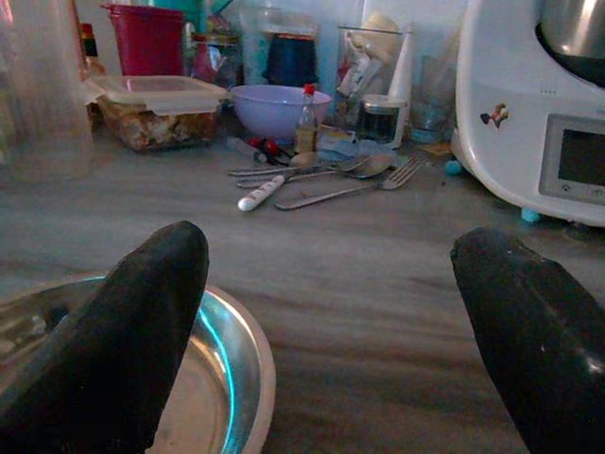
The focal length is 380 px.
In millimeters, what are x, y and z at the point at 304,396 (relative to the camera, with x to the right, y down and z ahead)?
(1, 80, 175)

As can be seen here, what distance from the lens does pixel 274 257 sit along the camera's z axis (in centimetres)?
27.5

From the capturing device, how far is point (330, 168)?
1.445ft

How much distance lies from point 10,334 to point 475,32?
1.514 feet

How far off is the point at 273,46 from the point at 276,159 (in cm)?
25.2

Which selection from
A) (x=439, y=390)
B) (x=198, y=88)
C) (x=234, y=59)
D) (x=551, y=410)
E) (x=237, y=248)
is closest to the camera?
(x=551, y=410)

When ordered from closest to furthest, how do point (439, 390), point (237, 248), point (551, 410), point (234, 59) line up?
point (551, 410), point (439, 390), point (237, 248), point (234, 59)

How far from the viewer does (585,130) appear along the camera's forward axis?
0.36 meters

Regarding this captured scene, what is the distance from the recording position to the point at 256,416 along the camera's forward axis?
0.14 metres

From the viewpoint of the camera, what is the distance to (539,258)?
0.08 metres

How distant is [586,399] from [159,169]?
1.345ft

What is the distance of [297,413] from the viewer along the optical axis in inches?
6.58

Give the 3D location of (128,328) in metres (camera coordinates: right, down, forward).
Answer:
(-0.028, 0.017, 0.061)

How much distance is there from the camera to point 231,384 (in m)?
0.16

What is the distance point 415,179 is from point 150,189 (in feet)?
0.94

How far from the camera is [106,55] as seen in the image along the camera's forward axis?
22.43 inches

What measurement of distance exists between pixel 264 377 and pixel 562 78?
1.340 feet

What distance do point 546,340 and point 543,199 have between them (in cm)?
33.7

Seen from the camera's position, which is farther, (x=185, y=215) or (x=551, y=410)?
(x=185, y=215)

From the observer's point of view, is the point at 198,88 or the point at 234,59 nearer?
the point at 198,88

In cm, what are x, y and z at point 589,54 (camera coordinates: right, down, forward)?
(28.1, -16.4, 37.6)

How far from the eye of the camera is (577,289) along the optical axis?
0.222 ft

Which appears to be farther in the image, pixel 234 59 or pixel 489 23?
pixel 234 59
